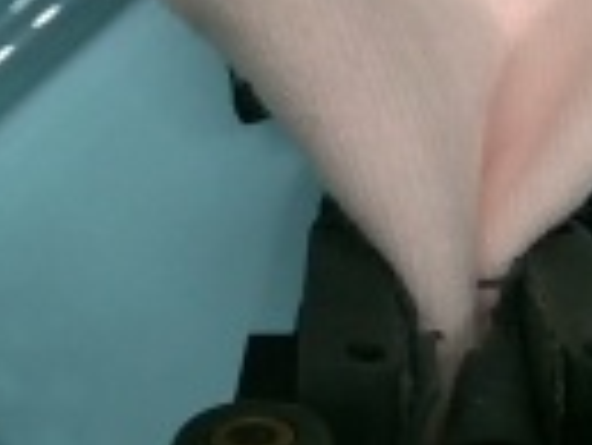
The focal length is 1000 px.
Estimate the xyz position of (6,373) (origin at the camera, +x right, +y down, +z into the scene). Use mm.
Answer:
(-57, 30, 200)

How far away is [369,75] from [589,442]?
3.6 centimetres

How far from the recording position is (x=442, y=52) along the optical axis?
8.9cm

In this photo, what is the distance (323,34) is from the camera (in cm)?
8.7

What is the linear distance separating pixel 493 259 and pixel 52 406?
0.423 feet

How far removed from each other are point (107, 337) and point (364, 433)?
129 millimetres

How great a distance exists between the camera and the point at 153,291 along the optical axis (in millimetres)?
199

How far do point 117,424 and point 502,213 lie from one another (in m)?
0.13

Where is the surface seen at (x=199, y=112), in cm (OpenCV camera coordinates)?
(-1.9, -2.2, 19.9)

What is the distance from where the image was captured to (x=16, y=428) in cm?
20.0

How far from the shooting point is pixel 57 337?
0.20 meters

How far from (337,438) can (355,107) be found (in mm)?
29

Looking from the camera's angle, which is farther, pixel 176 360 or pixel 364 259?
pixel 176 360

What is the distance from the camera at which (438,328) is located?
0.308 feet

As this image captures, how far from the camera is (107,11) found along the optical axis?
19.9 centimetres

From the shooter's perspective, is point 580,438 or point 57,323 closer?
point 580,438

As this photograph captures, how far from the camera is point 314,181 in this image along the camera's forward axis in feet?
0.65

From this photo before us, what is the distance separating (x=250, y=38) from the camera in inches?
3.50

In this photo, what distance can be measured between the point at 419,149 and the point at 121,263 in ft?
0.39

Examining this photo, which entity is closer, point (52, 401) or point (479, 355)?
point (479, 355)

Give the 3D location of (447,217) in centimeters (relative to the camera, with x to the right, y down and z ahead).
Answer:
(1.4, 0.0, 9.1)
